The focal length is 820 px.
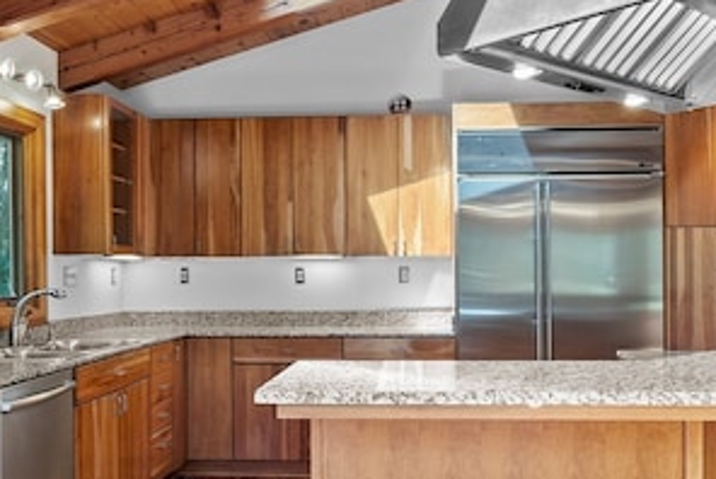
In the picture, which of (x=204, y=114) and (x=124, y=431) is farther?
(x=204, y=114)

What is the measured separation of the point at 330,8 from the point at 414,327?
205 centimetres

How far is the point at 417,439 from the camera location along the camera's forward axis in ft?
5.87

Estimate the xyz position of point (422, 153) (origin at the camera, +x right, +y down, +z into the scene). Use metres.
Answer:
(0.40, -0.53, 5.07)

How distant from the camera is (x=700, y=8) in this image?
1.72 metres

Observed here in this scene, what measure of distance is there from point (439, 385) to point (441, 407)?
65 mm

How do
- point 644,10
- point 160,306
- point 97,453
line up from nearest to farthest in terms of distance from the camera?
point 644,10 < point 97,453 < point 160,306

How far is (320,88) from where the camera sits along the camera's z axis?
545 cm

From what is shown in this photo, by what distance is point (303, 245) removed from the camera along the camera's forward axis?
16.7 feet

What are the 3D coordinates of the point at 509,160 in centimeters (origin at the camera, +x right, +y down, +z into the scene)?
(88, -46, 478)

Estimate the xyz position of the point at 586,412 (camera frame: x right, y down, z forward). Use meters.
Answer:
(0.45, 0.34, 1.63)

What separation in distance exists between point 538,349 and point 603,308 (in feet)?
1.45

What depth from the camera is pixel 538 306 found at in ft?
15.6

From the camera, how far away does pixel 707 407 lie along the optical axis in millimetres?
1634

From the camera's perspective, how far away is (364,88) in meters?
5.43

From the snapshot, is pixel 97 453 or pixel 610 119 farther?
pixel 610 119

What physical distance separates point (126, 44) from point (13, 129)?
82 cm

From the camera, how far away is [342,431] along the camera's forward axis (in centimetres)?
180

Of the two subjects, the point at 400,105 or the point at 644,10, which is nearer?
the point at 644,10

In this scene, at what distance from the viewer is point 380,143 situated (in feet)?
16.7

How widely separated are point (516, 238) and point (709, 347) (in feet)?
4.23

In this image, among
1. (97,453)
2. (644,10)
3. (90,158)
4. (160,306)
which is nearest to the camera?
(644,10)

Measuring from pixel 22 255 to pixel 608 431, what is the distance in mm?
3298
